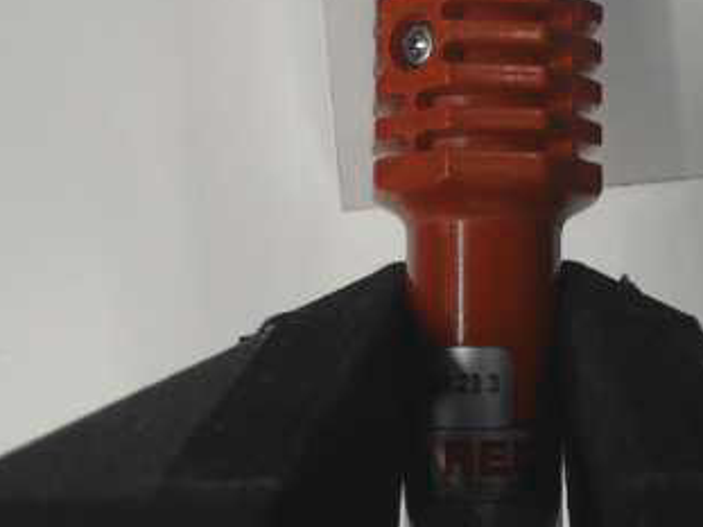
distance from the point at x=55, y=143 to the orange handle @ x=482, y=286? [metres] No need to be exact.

about 0.09 m

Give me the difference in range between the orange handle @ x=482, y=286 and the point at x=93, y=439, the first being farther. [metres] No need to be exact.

about 0.05 m

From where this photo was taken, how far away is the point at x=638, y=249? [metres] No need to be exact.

about 0.21 m

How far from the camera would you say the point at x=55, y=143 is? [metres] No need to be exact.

about 0.21 m

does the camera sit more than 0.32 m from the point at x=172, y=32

no

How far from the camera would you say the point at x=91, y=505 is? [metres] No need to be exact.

about 0.08 m

